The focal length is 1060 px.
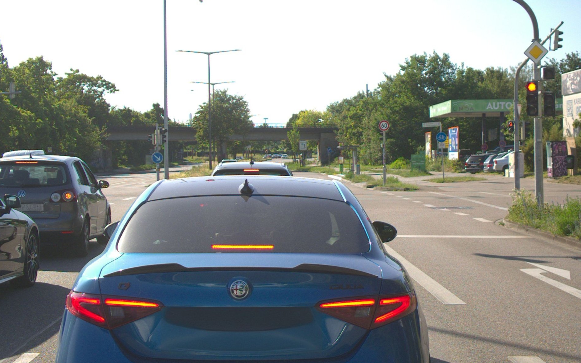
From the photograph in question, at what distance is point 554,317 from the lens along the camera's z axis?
34.4 ft

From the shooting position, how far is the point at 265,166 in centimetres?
1564

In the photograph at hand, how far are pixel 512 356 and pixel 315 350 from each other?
161 inches

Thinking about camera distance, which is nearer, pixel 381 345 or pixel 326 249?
pixel 381 345

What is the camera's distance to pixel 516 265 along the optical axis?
15.8m

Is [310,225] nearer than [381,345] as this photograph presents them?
No

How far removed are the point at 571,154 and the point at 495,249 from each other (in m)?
38.6

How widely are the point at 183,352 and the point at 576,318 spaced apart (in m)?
6.89

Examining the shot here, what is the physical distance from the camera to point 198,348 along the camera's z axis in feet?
15.2

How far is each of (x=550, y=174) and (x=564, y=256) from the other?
41698 mm

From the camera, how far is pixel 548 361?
813 cm

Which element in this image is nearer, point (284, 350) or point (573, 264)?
point (284, 350)

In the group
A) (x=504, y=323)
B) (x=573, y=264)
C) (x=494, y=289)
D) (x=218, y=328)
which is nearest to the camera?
(x=218, y=328)

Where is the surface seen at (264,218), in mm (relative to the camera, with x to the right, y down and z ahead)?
(-125, 173, 5036)

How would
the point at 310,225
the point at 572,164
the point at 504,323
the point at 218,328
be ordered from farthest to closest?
the point at 572,164 → the point at 504,323 → the point at 310,225 → the point at 218,328

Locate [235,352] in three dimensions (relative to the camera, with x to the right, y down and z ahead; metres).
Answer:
(-0.24, 0.75, 4.62)

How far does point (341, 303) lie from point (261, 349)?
0.40 meters

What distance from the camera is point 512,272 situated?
14.7m

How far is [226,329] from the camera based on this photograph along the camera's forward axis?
4521 millimetres

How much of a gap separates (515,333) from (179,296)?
5477 millimetres

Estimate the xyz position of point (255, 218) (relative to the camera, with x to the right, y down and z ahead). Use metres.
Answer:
(-0.17, 0.18, 5.11)

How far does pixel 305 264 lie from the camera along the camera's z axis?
4.88 meters

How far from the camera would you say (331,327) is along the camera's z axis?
15.3 ft
